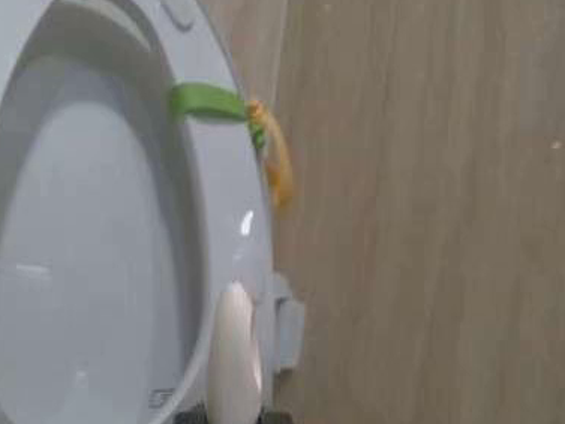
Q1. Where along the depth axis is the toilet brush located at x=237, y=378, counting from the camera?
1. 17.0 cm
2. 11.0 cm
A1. 1

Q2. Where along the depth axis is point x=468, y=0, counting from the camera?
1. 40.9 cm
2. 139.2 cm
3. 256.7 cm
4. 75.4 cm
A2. 4

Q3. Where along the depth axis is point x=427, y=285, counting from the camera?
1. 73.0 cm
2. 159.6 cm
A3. 1

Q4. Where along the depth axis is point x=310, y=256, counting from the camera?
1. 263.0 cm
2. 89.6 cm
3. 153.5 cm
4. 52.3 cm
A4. 2

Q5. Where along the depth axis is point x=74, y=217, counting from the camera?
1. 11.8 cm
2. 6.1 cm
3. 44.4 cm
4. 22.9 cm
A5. 3

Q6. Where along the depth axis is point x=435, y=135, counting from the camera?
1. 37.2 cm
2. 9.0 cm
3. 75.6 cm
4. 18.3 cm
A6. 3

